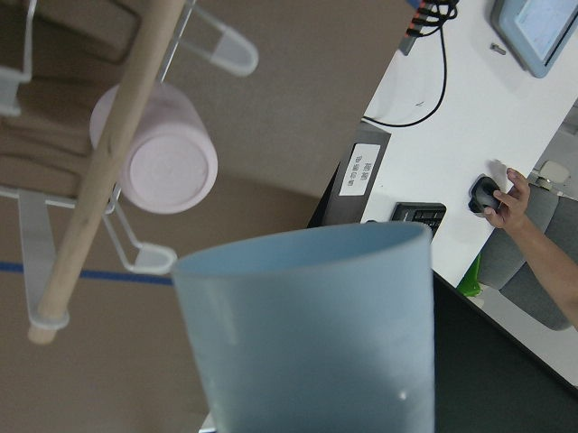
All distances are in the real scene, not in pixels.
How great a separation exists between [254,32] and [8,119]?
0.22m

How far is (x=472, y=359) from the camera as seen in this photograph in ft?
1.36

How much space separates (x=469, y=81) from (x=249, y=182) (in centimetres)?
49.3

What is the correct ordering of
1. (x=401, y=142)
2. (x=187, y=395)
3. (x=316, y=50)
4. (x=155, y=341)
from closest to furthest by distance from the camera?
1. (x=316, y=50)
2. (x=155, y=341)
3. (x=187, y=395)
4. (x=401, y=142)

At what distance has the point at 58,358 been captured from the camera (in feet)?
1.46

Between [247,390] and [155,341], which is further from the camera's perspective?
[155,341]

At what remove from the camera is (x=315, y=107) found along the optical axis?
1.517 feet

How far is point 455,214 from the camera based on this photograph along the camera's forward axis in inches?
36.19

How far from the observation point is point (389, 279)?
11.1 centimetres

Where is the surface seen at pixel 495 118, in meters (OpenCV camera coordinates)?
(0.406, -0.191, 0.826)

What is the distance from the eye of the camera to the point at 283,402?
112mm

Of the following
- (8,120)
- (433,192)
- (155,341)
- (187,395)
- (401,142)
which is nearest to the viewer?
(8,120)

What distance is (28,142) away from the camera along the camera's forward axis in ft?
1.09

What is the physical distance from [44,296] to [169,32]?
0.487 feet

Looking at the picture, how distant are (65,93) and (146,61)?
18.4cm

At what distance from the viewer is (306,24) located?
410 millimetres

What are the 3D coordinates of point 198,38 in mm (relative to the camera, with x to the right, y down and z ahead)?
(-80, -154, 364)

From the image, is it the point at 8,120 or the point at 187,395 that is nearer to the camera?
the point at 8,120

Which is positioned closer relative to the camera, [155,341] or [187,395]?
[155,341]

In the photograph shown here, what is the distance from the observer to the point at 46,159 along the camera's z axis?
0.34 m

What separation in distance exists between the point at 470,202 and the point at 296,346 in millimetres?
909

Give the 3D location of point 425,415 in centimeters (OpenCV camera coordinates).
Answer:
(4.2, 6.3, 13.0)

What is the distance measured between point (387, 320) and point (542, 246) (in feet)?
3.19
